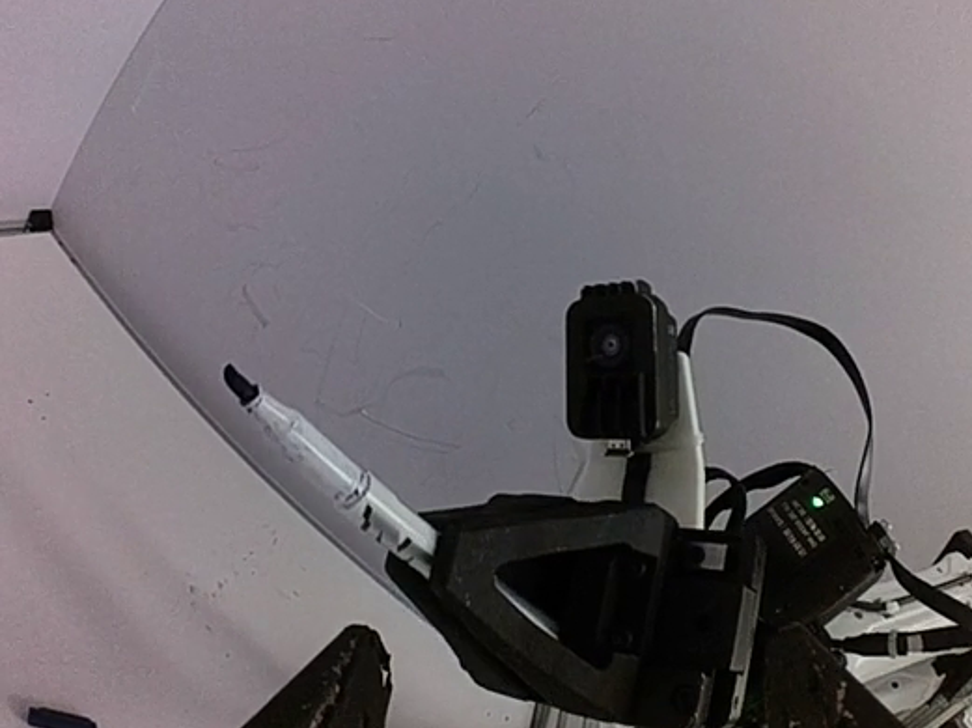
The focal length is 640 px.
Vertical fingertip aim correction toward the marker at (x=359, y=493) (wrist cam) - up
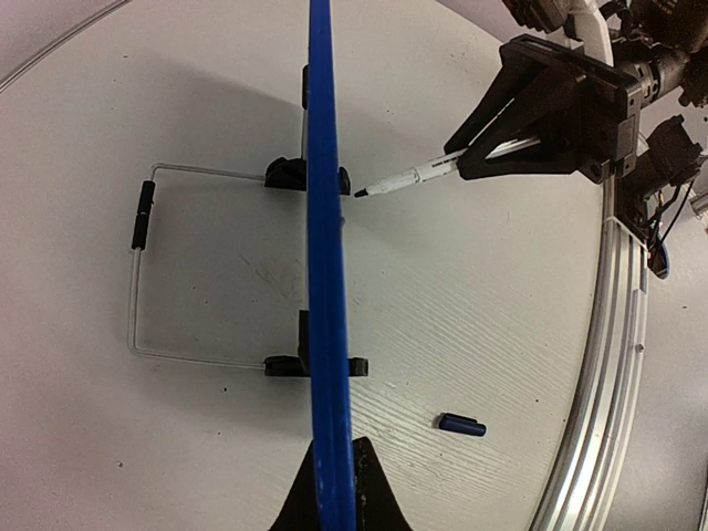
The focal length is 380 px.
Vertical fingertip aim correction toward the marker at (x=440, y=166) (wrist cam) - up
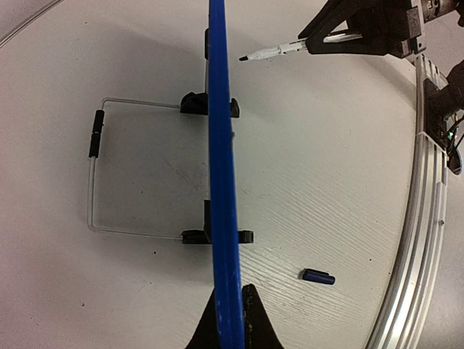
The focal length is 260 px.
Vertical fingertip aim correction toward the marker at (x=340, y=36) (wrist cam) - up
